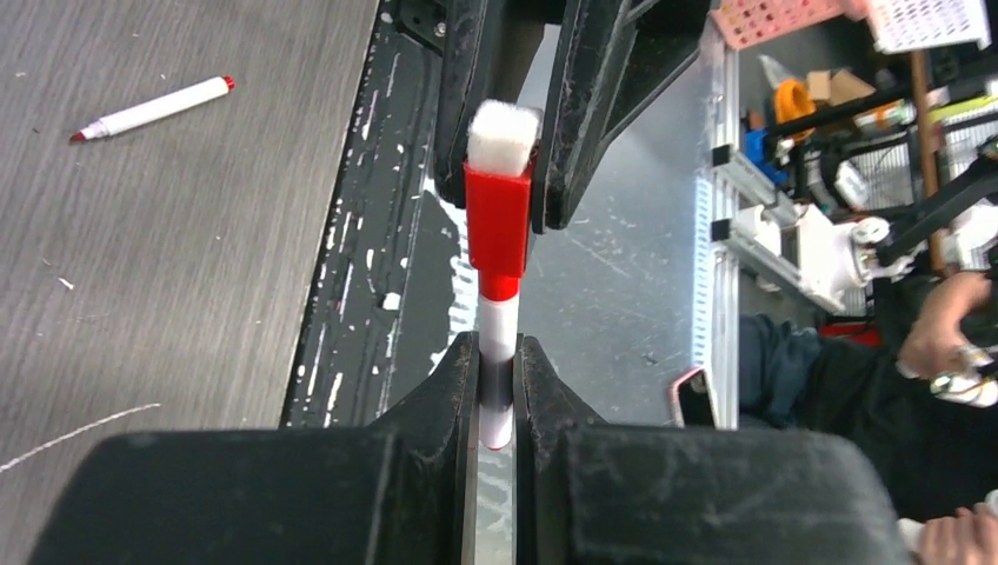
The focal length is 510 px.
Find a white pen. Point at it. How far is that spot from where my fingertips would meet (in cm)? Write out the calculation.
Where the fingertips would meet: pixel (490, 346), depth ~ 14.9 cm
White pen: pixel (217, 87), depth ~ 28.9 cm
Forward = object depth - fingertip depth = 28.9 - 14.9 = 14.0 cm
Right of the fingertips ~ -15.9 cm
Down from the fingertips ~ -13.1 cm
Straight-line distance = sqrt(forward**2 + right**2 + down**2) = sqrt(14.0**2 + (-15.9)**2 + (-13.1)**2) = 24.9 cm
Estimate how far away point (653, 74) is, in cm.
12.2
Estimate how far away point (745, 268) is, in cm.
76.2
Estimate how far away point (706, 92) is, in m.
0.735
